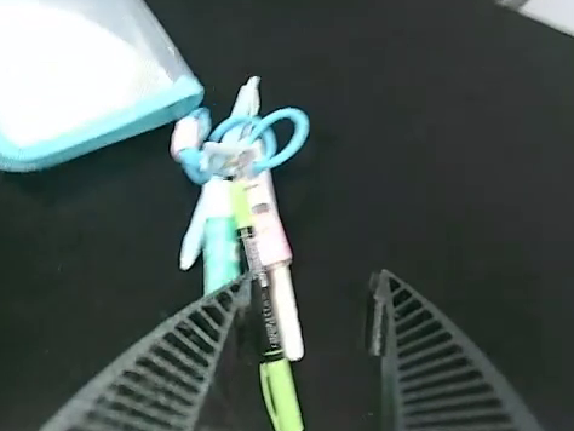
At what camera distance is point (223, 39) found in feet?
1.243

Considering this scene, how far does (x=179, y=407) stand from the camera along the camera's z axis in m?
0.091

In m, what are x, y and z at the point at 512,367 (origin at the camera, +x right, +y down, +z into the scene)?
(0.137, 0.092, 0.335)

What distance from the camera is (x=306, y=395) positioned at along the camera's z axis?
30.7 cm

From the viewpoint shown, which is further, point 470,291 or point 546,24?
point 546,24

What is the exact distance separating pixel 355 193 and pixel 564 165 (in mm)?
165

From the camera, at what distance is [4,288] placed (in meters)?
0.296

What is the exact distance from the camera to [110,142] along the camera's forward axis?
0.336 metres

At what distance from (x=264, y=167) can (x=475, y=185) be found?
5.93 inches

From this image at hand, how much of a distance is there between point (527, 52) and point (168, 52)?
278mm

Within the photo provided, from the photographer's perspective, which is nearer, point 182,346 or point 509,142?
point 182,346

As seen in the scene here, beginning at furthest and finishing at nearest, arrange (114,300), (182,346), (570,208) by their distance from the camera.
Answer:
1. (570,208)
2. (114,300)
3. (182,346)

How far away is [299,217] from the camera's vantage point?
343 mm

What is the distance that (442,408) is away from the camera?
0.289 feet

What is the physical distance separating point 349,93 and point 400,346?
0.304 meters

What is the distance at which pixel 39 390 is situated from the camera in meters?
0.283

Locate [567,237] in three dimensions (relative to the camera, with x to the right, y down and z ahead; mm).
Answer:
(193, 15, 375)

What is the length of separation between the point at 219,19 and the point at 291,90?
0.238ft

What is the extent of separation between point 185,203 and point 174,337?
0.232 meters

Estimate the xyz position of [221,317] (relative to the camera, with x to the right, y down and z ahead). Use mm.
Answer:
(-13, 21, 112)

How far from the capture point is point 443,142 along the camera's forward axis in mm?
384

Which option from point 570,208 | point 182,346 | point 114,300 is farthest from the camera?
point 570,208
